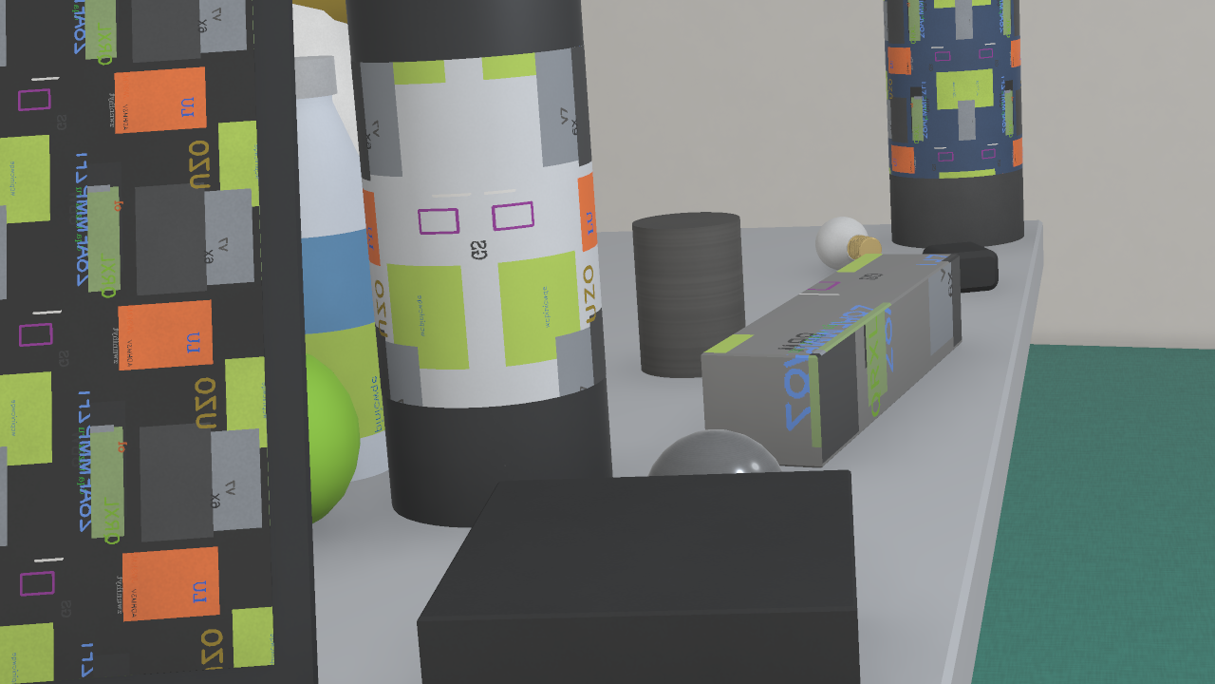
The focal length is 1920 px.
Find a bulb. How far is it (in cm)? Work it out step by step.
Location: (844, 242)
Edge pixels: (816, 251), (866, 232)
Size in the image = √((866 − 816)² + (251 − 232)²) = 53 px
True size ≈ 2.9 cm
Depth = focal length × true size / size in the image = 1920 × 2.9 / 53 = 105.1 cm
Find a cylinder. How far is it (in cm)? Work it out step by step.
Location: (686, 288)
Edge pixels: (685, 212), (695, 377)
Size in the image = √((695 − 685)² + (377 − 212)²) = 165 px
True size ≈ 7.1 cm
Depth = focal length × true size / size in the image = 1920 × 7.1 / 165 = 82.6 cm
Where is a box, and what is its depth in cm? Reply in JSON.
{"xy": [834, 355], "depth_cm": 67.1}
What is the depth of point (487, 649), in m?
0.419
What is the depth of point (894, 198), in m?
1.106
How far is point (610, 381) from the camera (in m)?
0.814
